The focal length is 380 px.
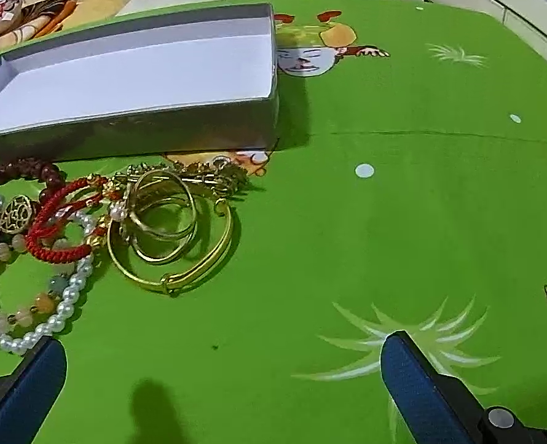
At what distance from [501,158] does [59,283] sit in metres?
0.25

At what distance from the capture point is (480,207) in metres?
0.18

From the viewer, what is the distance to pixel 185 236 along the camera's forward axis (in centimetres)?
16.9

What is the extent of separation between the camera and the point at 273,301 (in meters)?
0.15

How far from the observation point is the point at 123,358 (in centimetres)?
13.3

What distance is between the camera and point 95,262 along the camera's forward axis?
6.43 inches

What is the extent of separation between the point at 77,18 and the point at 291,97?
1.03 m

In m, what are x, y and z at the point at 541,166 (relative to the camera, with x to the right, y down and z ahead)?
(0.176, -0.037, 0.199)

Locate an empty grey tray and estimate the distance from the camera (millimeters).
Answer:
[123, 86], 265 millimeters

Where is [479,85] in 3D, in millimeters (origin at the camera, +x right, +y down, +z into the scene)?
(168, -109, 259)

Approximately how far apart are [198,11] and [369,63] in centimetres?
15.5

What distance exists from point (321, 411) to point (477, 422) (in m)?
0.07

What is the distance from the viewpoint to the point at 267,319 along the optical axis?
0.14 metres

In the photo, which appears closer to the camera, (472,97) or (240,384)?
(240,384)

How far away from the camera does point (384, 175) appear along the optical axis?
19.3 centimetres

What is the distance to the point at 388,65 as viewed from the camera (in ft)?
0.90

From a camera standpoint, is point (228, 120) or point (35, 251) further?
point (228, 120)

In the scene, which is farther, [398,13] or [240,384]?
[398,13]

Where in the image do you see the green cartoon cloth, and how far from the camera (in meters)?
(406, 208), 0.179 meters
